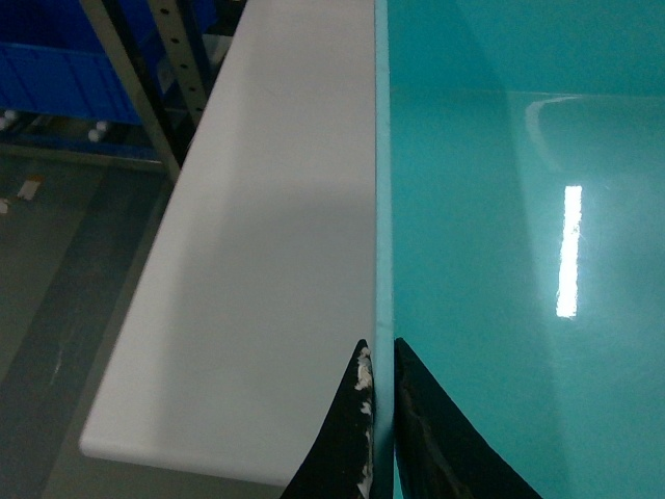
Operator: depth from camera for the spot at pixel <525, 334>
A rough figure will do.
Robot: Around 0.18 metres
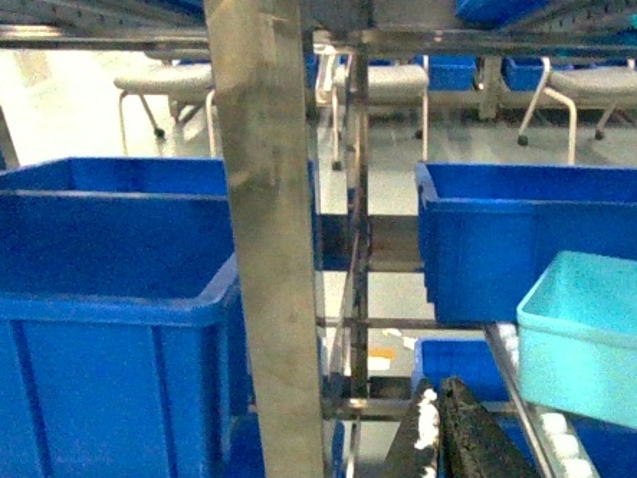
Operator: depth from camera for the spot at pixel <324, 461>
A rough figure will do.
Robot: Around 0.36 metres
